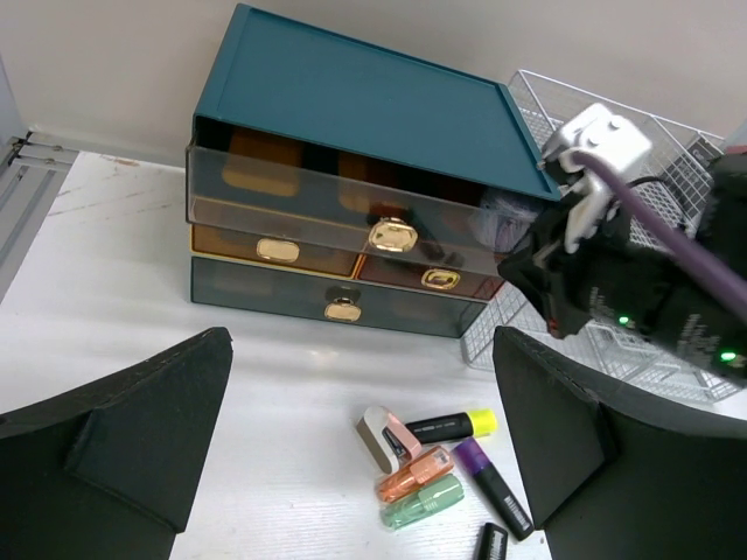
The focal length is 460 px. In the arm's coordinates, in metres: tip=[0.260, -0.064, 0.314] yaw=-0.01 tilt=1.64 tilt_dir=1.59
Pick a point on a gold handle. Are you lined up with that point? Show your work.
Gold handle: at (393, 235)
Going straight down, the gripper lands at: (255, 559)
Error right in the picture ≈ 0.065 m
Error up in the picture ≈ 0.228 m
Picture right, in the arm's axes = (cos(yaw), sin(yaw)) = (cos(-0.01), sin(-0.01)) = (1.000, -0.010)
Picture up, in the arm's axes = (-sin(yaw), cos(yaw)) = (0.010, 1.000)
Move = error right × picture right + error up × picture up = 0.065 × (1.000, -0.010) + 0.228 × (0.010, 1.000) = (0.067, 0.227) m
Goal = tip + move = (0.260, -0.064) + (0.067, 0.227) = (0.327, 0.163) m
Length of the move = √(0.067² + 0.227²) = 0.237 m
Lined up (within 0.02 m)? 0.237 ≥ 0.02, so no
